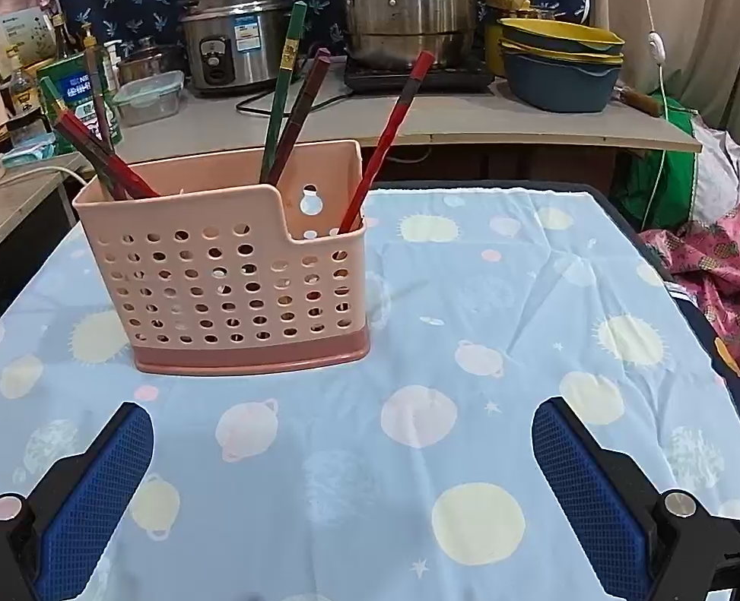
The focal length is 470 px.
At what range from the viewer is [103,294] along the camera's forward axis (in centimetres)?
40.3

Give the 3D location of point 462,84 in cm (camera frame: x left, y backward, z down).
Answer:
(-17.7, -79.9, -39.7)

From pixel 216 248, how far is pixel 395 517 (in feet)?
0.62

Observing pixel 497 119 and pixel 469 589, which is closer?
pixel 469 589

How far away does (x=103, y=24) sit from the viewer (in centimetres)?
100.3

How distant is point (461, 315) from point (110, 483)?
320mm

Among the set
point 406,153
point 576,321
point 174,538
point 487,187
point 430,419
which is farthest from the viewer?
point 406,153

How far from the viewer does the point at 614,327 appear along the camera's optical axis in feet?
1.17

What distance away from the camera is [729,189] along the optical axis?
73.1 cm

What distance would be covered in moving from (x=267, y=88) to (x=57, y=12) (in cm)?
78.5

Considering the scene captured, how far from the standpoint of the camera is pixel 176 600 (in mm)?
203

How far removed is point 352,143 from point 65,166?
56.2 cm

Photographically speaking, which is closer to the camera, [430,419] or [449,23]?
[430,419]

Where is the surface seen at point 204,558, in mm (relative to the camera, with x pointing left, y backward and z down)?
(91, -225, 147)

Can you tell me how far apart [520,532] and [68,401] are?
328 mm

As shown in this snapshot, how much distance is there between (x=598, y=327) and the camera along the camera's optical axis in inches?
14.09

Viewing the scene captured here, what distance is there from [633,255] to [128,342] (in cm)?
48.8

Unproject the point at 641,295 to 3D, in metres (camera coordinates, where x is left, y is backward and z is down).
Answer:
(-0.251, -0.384, -0.002)

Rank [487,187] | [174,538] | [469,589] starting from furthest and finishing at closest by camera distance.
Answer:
[487,187], [174,538], [469,589]

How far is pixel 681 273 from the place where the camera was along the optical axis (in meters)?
0.77

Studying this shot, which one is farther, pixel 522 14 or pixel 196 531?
pixel 522 14

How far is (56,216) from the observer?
26.29 inches

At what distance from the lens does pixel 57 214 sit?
667mm
